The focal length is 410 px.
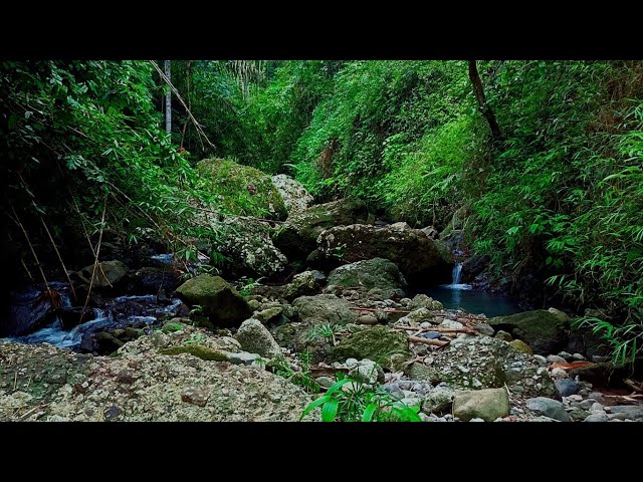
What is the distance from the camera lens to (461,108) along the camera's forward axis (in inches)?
220

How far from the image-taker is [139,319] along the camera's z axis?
3576mm

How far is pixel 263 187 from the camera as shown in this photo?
21.6 ft

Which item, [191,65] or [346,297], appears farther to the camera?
[191,65]

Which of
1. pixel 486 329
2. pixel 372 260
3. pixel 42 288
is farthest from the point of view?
pixel 372 260

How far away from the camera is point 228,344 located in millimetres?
2436

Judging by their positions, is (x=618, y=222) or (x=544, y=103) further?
(x=544, y=103)

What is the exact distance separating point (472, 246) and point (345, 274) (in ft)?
5.11

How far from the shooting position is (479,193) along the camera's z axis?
4207 mm

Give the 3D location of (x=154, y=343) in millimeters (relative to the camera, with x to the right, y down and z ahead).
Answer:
(-1020, 628, 2514)

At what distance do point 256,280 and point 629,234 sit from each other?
370cm

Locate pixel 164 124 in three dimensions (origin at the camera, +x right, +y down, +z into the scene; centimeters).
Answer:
(-315, -235, 827)

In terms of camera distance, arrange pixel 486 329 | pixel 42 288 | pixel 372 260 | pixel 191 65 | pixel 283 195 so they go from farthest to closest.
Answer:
pixel 283 195 > pixel 191 65 > pixel 372 260 > pixel 42 288 > pixel 486 329

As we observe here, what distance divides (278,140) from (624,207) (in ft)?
28.4

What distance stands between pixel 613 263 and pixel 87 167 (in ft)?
10.1

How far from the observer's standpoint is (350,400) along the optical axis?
4.65 feet

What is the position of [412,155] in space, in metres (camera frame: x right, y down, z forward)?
(1.45, -1.37, 6.58)

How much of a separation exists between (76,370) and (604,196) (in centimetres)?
281

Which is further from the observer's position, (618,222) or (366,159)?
(366,159)

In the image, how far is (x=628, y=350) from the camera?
7.22 ft

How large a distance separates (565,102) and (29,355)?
12.5 ft

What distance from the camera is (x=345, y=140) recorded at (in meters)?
8.90

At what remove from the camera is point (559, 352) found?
2.68 m
